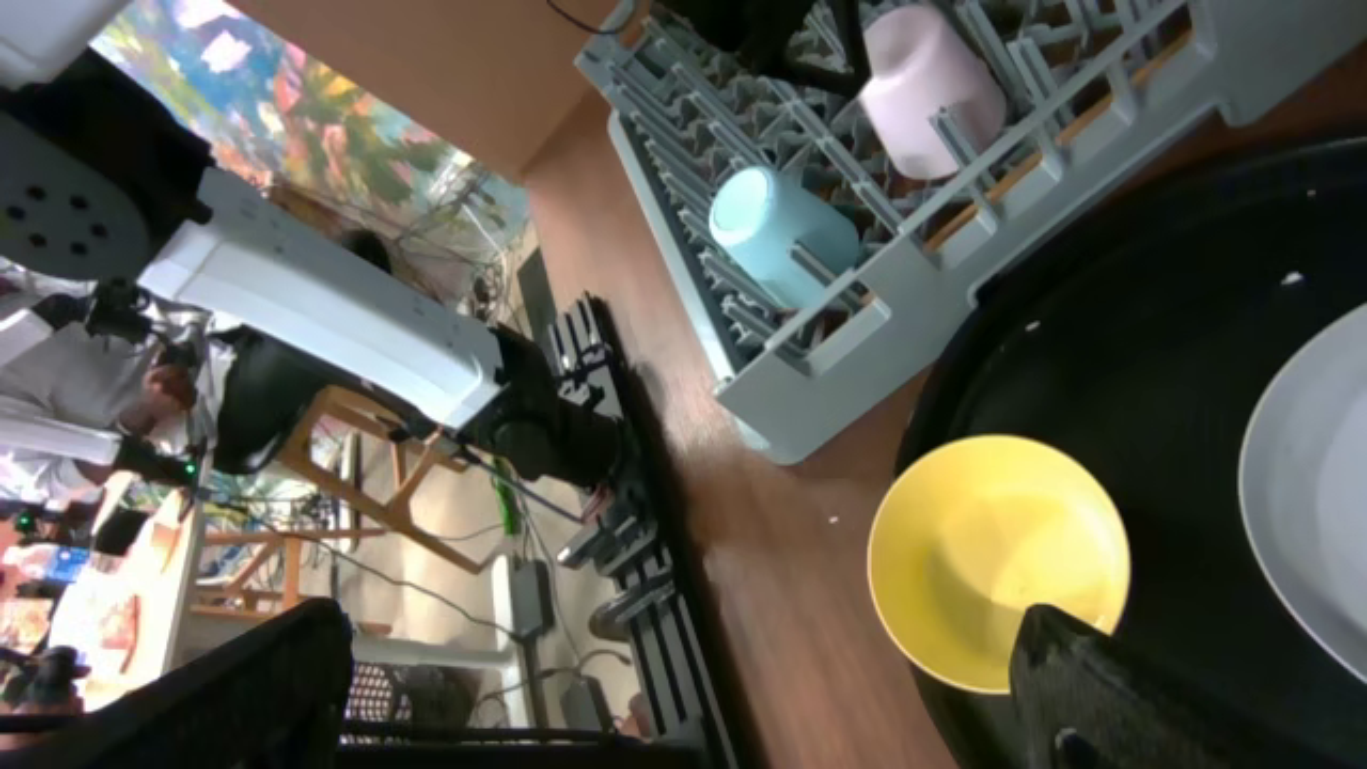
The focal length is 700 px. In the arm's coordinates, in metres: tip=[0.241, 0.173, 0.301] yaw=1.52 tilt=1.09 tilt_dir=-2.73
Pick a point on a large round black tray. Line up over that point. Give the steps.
Large round black tray: at (1126, 340)
Spot straight below the gripper: (1136, 718)
Error right in the picture ≈ 0.043 m
Error up in the picture ≈ 0.178 m
Picture right, in the arm's axes = (cos(yaw), sin(yaw)) = (cos(1.52), sin(1.52)) = (0.051, 0.999)
Picture up, in the arm's axes = (-sin(yaw), cos(yaw)) = (-0.999, 0.051)
Move = error right × picture right + error up × picture up = 0.043 × (0.051, 0.999) + 0.178 × (-0.999, 0.051) = (-0.176, 0.052) m
Target = tip + move = (0.241, 0.173) + (-0.176, 0.052) = (0.065, 0.225) m
Length of the move = √((-0.176)² + 0.052²) = 0.184 m
Lined up to begin with (within 0.02 m)? 0.184 ≥ 0.02, so no
